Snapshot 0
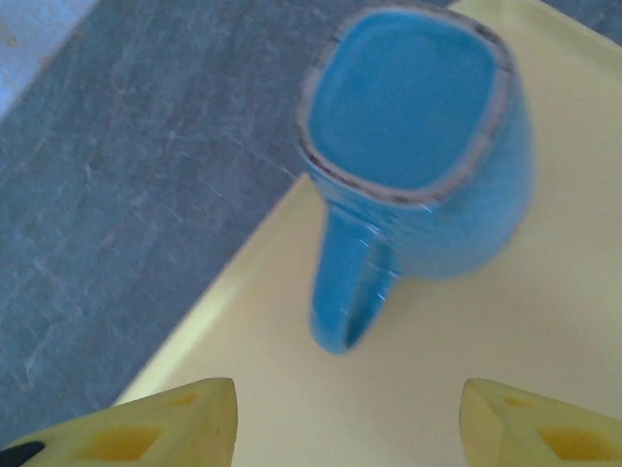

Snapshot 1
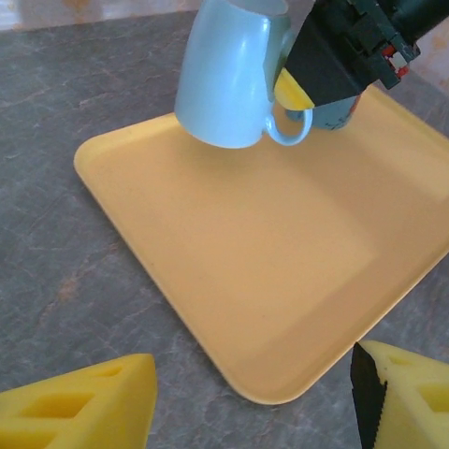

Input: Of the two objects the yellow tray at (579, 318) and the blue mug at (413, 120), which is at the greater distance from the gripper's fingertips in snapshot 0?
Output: the yellow tray
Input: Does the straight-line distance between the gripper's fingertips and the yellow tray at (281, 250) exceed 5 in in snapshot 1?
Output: yes
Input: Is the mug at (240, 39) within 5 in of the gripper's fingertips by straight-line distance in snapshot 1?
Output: no
